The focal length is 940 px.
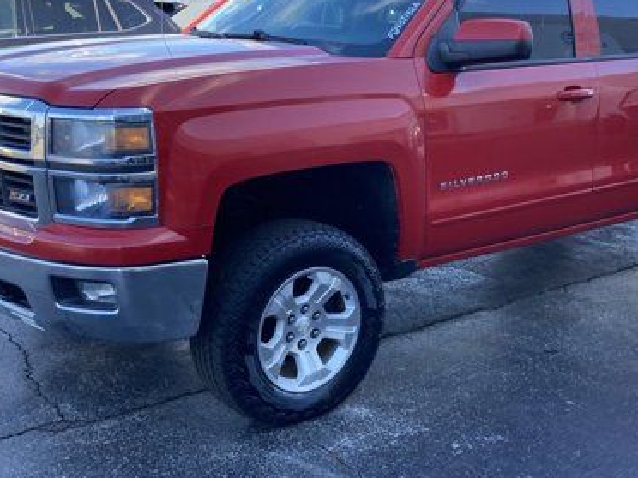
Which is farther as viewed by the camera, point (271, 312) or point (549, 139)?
point (549, 139)

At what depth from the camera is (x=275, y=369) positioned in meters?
3.86

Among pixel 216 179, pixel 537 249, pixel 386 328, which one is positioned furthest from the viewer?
pixel 537 249

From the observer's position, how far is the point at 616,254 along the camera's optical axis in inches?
264

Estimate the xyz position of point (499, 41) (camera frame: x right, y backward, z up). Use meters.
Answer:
(0.77, -3.93, 0.84)

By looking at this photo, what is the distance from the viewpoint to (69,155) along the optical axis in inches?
131

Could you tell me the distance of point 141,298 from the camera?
3.39 m

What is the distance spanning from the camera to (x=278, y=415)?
12.7ft

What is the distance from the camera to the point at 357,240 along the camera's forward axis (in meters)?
4.20

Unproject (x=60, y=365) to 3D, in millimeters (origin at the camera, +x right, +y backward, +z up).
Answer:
(-1224, -4568, -606)

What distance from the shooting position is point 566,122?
182 inches

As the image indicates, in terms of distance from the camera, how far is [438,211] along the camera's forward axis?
13.8 feet

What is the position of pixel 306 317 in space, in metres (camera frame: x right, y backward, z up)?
(-0.05, -3.93, -0.33)

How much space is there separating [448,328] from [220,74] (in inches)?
87.9

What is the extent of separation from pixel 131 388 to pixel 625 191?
283 cm

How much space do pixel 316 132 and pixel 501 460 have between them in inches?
58.0

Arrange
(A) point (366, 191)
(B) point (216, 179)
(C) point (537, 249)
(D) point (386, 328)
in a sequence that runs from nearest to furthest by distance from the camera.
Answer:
(B) point (216, 179), (A) point (366, 191), (D) point (386, 328), (C) point (537, 249)

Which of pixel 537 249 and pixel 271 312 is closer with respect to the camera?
pixel 271 312

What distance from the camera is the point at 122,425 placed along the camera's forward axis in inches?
156

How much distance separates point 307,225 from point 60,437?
131cm

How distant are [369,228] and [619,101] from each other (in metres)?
1.67

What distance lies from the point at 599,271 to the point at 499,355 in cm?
184

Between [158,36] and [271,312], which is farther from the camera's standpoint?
[158,36]
